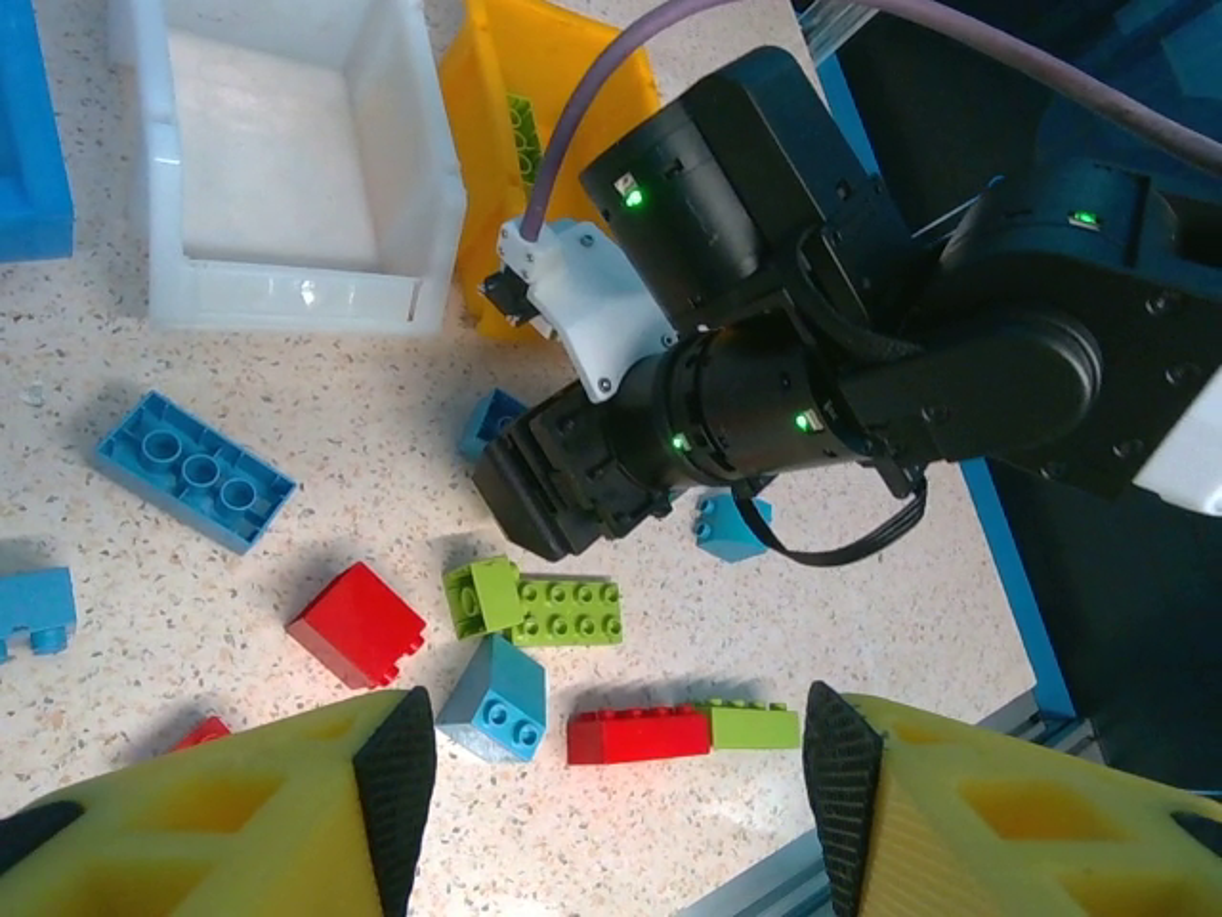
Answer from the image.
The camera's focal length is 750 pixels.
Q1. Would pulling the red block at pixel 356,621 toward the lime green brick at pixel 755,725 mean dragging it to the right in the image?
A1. yes

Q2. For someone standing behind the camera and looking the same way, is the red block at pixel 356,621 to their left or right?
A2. left

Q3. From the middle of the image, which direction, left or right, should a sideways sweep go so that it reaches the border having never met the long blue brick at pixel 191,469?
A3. right

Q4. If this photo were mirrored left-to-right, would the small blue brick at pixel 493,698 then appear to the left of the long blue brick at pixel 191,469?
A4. yes

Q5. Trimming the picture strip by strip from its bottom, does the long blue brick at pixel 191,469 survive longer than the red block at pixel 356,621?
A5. yes

